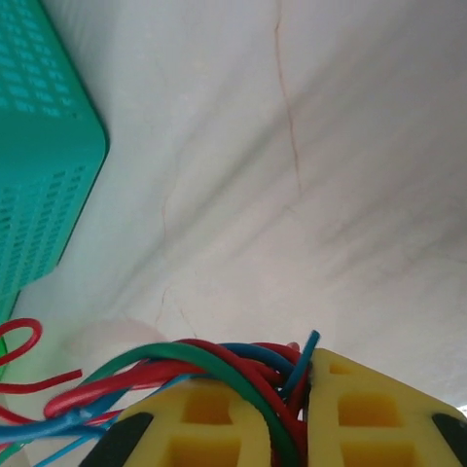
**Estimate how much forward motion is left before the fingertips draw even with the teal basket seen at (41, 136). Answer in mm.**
137mm

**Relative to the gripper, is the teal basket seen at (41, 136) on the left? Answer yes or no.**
yes

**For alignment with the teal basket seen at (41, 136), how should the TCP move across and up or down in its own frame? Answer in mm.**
left: 136mm / up: 27mm

